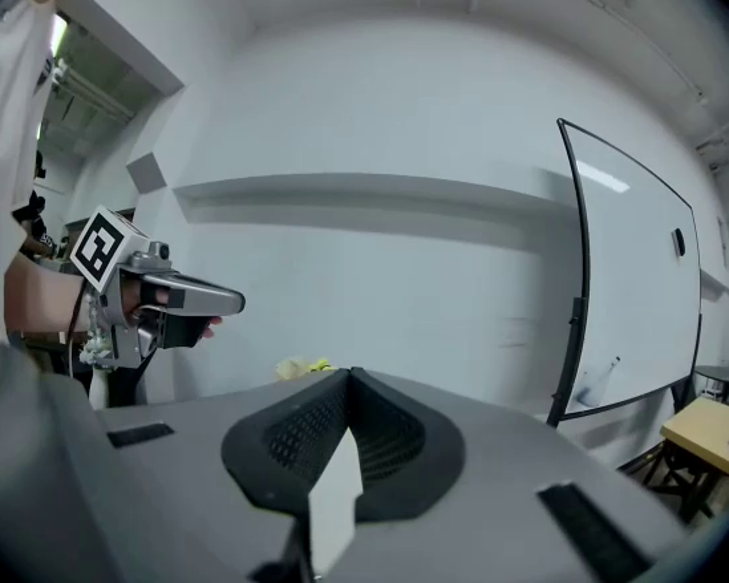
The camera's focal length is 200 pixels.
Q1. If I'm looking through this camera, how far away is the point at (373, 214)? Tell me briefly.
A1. The point at (373, 214) has a depth from the camera of 74.6 centimetres.

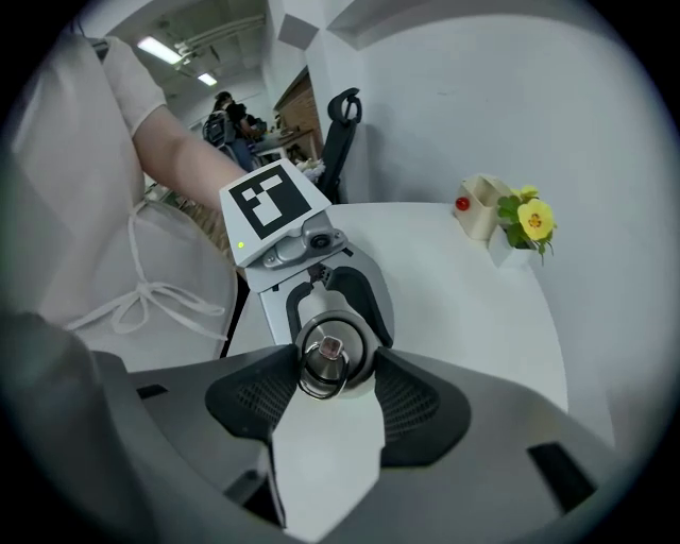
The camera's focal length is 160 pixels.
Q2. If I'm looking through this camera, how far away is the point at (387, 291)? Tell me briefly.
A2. The point at (387, 291) has a depth from the camera of 15.4 centimetres.

